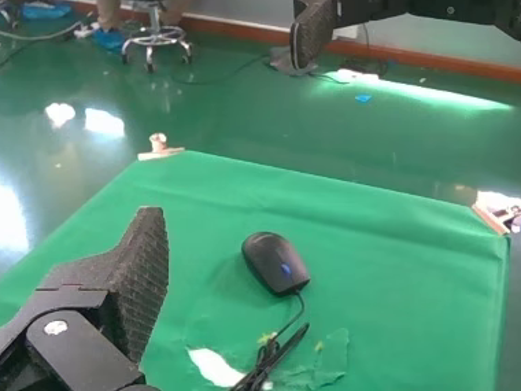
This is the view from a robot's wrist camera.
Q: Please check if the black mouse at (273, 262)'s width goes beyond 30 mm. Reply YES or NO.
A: YES
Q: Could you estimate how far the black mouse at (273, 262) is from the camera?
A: I'd say 73.5 cm.
